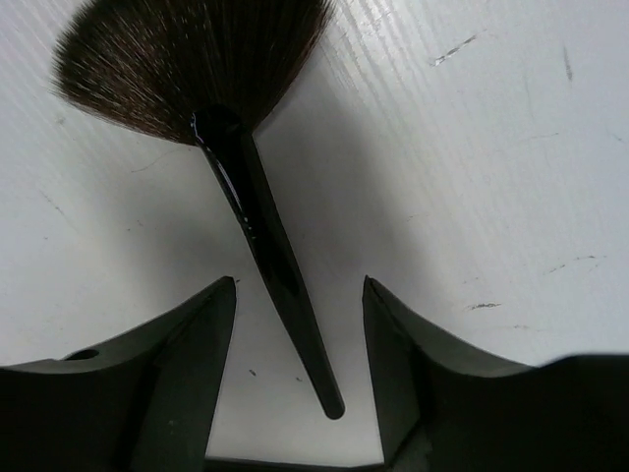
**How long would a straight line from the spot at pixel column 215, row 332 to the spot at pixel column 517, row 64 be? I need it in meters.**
0.129 m.

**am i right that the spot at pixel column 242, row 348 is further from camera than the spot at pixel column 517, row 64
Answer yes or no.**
Yes.

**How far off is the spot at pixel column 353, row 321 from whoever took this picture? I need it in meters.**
0.170 m.

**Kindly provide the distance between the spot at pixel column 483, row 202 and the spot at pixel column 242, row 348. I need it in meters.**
0.119 m.

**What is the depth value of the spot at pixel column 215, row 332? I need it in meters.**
0.120 m.

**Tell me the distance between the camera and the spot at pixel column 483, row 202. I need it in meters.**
0.146 m.

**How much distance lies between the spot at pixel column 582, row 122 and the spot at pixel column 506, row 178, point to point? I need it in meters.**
0.030 m.

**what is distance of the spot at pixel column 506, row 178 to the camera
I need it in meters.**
0.142 m.

